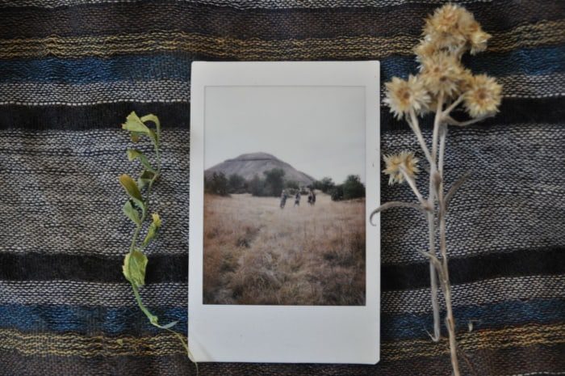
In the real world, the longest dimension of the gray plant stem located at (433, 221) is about 6.8 centimeters.
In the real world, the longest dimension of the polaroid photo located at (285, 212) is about 8.7 centimeters.
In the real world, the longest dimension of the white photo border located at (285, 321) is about 8.6 centimeters.
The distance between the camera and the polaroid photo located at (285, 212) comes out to 20.0 centimeters.
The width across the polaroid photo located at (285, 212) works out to 5.2 centimeters.
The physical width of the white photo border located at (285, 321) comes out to 5.5 centimeters.
